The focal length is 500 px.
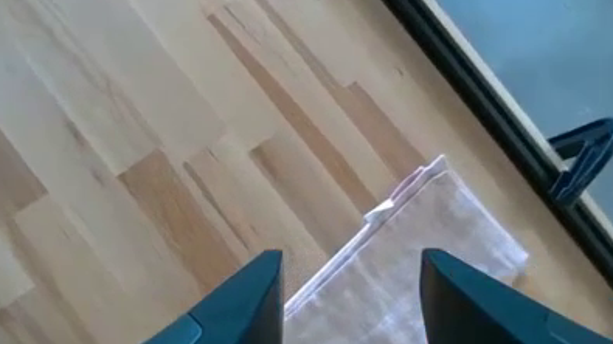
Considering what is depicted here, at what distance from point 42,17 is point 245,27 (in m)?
0.159

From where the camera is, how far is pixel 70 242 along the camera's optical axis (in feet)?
1.200

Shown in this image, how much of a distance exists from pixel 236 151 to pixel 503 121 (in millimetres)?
236

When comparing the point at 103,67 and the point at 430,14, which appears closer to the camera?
the point at 103,67

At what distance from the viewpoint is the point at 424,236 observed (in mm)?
413

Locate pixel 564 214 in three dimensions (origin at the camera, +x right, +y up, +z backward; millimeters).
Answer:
(229, -38, -443)

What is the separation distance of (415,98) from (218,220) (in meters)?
0.201

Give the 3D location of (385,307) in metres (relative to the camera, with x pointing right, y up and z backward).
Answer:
(0.063, -0.107, -0.395)

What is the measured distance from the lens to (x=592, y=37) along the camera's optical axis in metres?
1.598

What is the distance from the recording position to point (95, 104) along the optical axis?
0.390 metres

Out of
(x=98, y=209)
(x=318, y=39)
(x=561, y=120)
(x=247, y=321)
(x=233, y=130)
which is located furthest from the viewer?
(x=561, y=120)

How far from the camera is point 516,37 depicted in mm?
1538

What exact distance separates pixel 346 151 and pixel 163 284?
0.180m

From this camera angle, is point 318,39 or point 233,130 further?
point 318,39

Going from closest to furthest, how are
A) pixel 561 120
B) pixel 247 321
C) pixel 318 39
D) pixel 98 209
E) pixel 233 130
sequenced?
1. pixel 247 321
2. pixel 98 209
3. pixel 233 130
4. pixel 318 39
5. pixel 561 120

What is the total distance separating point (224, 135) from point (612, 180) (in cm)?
146.6

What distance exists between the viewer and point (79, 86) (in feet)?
1.282

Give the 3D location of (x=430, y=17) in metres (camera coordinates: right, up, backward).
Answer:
(0.111, 0.138, -0.453)

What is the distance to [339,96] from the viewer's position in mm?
432

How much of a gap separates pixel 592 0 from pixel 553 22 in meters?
0.182

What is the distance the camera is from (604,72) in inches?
62.07

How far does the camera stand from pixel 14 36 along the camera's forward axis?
1.276ft

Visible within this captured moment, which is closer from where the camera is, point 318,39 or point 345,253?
point 345,253
